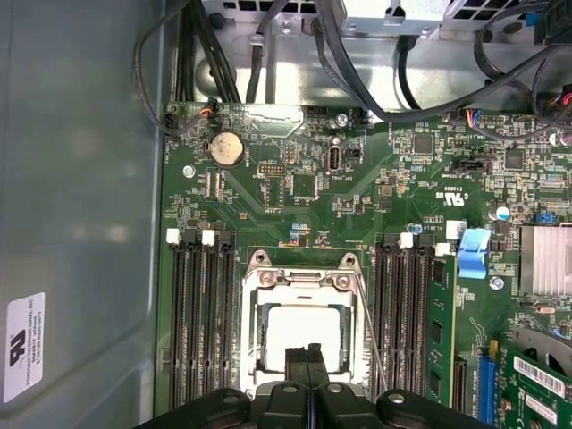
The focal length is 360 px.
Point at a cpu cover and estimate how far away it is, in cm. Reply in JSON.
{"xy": [299, 279], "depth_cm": 21.4}
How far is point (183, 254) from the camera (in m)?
0.21
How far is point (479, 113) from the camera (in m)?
0.20
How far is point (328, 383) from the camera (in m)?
0.11
